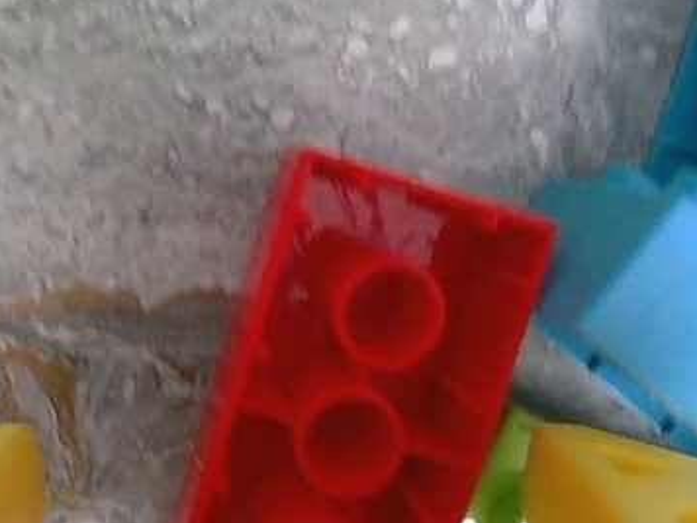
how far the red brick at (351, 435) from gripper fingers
About 9 millimeters.
